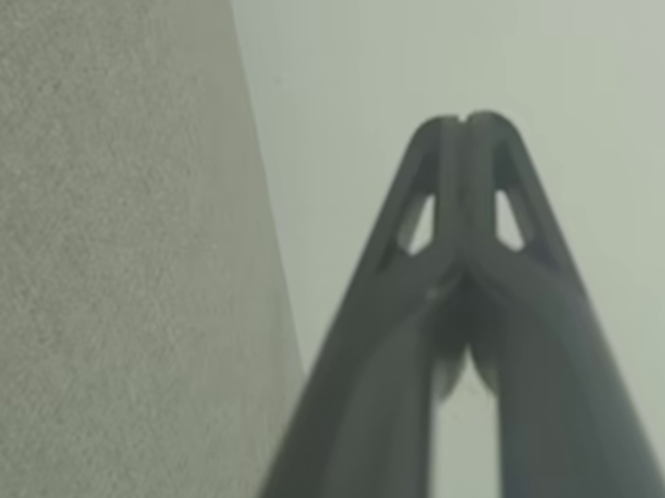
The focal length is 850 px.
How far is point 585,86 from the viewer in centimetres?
68.7

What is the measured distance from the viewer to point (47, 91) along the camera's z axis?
271 millimetres

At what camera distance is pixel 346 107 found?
735mm

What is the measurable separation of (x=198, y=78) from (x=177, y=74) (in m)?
0.020

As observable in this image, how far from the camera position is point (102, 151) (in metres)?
0.305

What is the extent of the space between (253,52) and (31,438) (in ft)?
1.574

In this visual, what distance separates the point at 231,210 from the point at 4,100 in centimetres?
19.1

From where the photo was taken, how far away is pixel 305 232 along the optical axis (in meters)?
0.843

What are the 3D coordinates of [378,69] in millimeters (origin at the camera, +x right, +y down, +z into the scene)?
(37, -150, 704)

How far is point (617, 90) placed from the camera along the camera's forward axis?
2.249 ft

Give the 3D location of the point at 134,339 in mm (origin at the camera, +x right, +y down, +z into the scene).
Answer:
(-70, 30, 338)

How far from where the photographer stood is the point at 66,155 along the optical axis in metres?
0.283

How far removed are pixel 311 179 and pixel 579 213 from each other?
0.252 metres

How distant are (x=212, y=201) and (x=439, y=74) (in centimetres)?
34.4

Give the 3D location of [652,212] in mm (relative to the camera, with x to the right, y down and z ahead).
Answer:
(301, -31, 773)

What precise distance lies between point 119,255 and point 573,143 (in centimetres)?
50.7

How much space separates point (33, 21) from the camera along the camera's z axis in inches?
10.25

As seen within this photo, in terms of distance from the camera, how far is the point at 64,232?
0.935 ft
